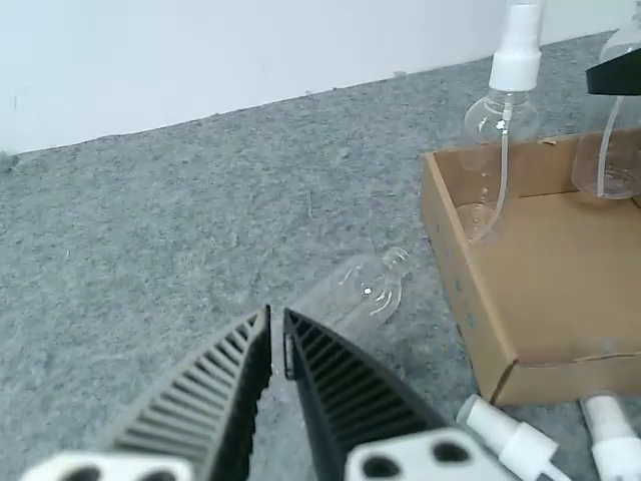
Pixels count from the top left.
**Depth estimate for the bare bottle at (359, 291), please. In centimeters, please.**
approx. 26.4 cm

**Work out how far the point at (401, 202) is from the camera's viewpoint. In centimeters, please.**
approx. 30.4 cm

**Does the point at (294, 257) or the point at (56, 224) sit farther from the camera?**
the point at (56, 224)

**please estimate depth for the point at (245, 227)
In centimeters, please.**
approx. 30.4 cm

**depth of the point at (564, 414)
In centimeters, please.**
approx. 21.2 cm

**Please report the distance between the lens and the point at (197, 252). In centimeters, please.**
approx. 29.6 cm

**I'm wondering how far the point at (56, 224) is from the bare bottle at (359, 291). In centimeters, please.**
approx. 22.6 cm

